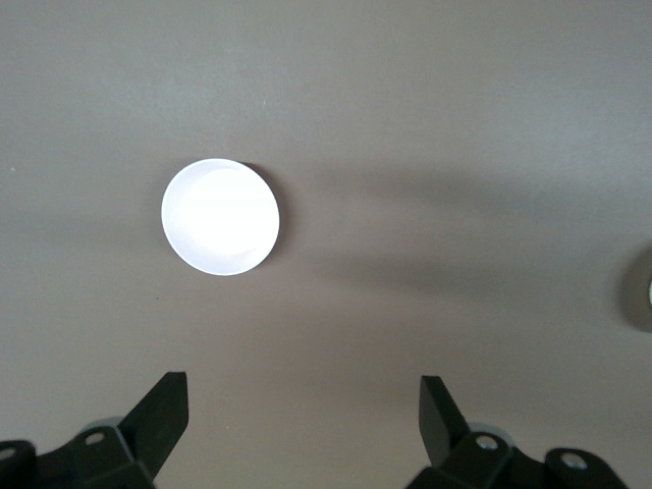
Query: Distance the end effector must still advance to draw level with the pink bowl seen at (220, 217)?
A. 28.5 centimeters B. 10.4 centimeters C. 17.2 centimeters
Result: A
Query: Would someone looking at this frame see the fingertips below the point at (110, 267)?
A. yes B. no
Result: A
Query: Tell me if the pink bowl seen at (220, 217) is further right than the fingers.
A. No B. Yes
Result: A
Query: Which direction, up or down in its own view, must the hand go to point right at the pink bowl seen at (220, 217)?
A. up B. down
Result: A
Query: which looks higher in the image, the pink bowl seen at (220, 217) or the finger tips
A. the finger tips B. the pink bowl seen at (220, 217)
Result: B
